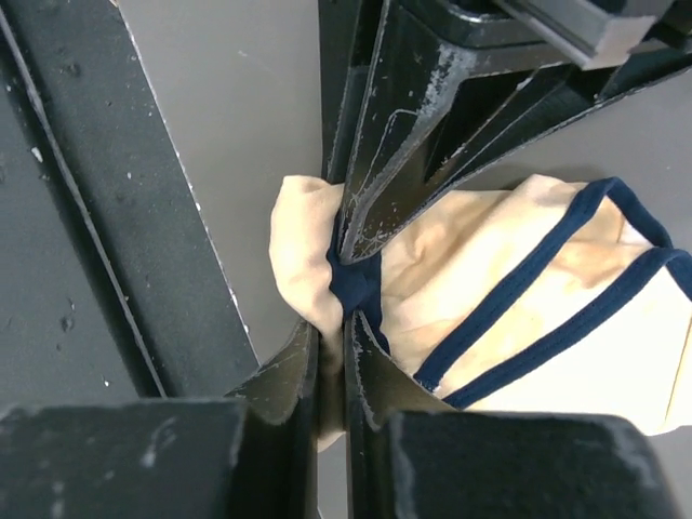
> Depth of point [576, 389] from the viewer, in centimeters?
about 15.1 centimeters
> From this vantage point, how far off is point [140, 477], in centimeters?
about 3.0 centimeters
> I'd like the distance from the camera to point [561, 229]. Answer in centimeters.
about 14.3 centimeters
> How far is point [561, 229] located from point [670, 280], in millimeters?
about 45 millimeters
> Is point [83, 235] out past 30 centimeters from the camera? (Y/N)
N
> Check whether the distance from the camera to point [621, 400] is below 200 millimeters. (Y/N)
Y
